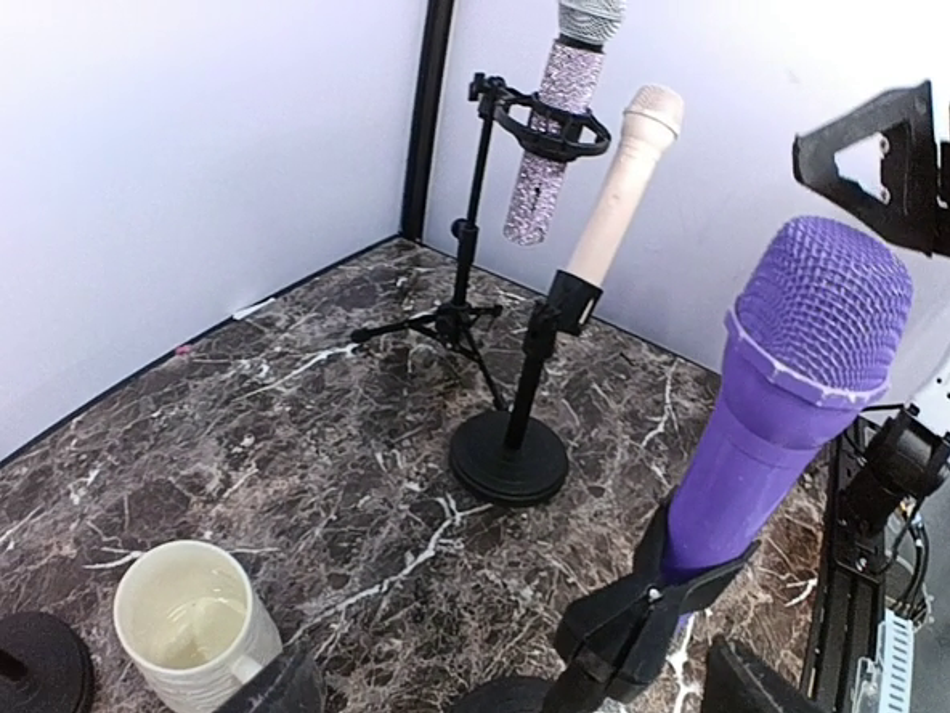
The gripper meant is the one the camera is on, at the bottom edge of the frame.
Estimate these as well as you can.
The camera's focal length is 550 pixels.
Relative to the jaws, the side-to-side position of the beige microphone at [653, 116] is 116 mm to the right.
Along its own axes, the gripper should go toward the round-based stand at [498, 710] by 5 mm to the left and 239 mm down.
Along the tool axis, the round-based stand at [498, 710] sits beyond the tool tip by 146 mm.
The fingertips would draw even with the beige microphone at [653, 116] after a forward move of 379 mm.
